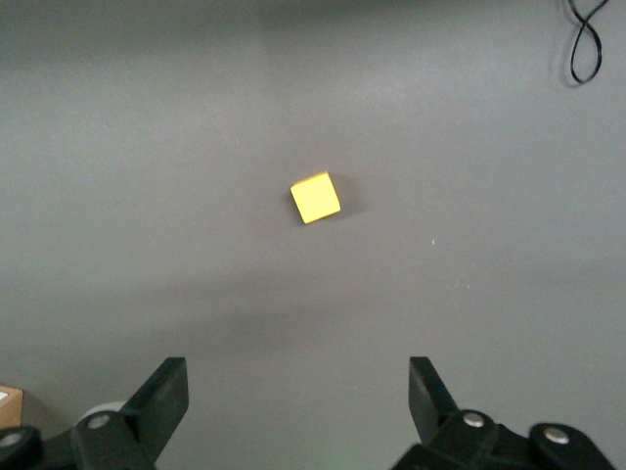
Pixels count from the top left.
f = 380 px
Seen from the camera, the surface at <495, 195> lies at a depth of 528 mm.
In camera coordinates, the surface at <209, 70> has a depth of 506 mm.
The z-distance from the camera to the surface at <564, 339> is 572 mm.
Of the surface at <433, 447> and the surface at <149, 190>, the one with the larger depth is the surface at <149, 190>.
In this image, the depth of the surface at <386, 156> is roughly 522 mm.
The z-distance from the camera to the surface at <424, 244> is 547 mm.
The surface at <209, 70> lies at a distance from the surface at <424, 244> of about 381 mm.
